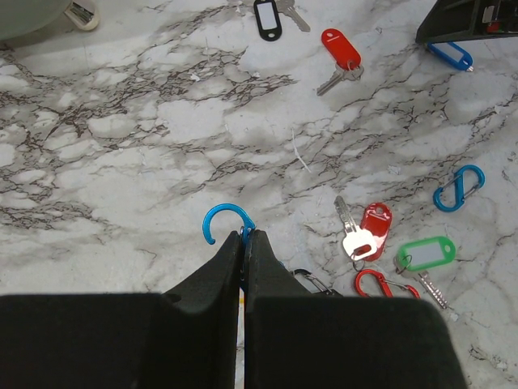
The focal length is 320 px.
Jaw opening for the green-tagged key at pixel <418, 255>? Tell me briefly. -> Roughly 22 millimeters.
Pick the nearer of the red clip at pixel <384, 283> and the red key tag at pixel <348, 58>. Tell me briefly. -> the red clip
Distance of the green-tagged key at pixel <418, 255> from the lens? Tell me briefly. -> 248 millimeters.
